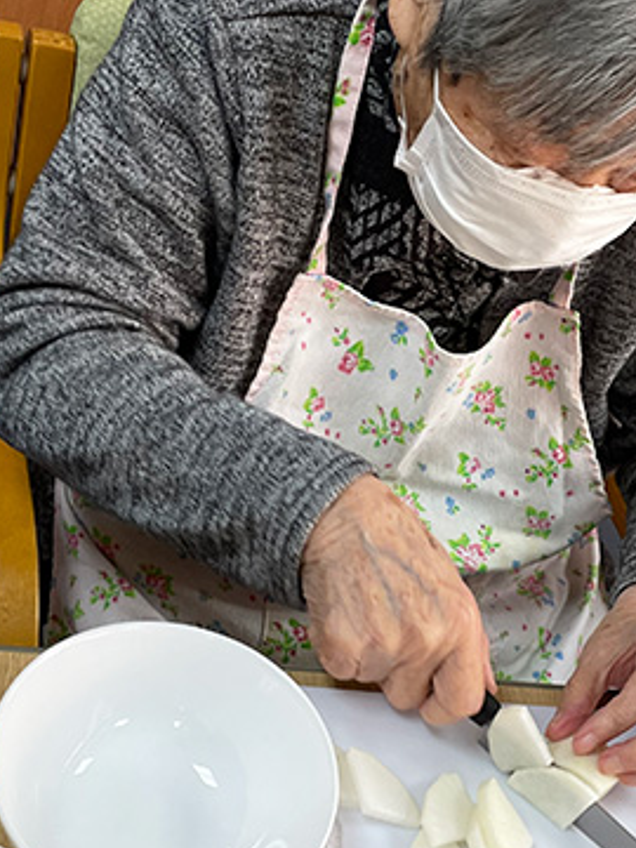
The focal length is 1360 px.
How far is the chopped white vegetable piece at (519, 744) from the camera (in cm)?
93.8
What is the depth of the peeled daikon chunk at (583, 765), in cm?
94.8
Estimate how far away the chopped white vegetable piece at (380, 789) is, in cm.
88.2
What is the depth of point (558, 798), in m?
0.921
